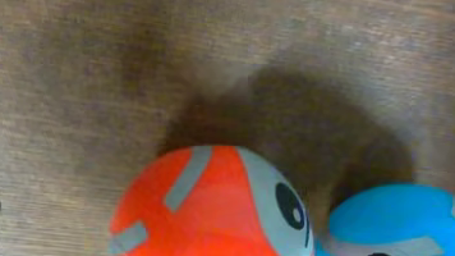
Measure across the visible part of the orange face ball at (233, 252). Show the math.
Real span ≈ 5.3 cm
Edges: (110, 252), (312, 252)
Span in the image = 312 − 110 = 202 px
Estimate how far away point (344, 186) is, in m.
0.155
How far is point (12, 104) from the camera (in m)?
0.138
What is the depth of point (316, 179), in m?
0.154
